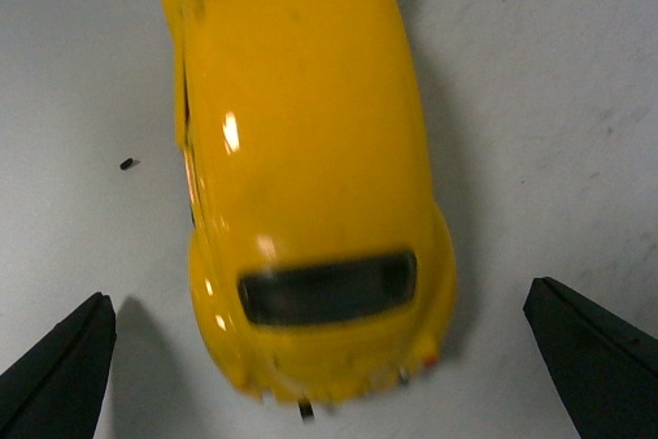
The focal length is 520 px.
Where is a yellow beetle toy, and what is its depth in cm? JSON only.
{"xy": [303, 137], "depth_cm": 7.6}
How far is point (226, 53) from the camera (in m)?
0.080
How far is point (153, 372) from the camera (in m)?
0.103
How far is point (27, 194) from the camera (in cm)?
11.1
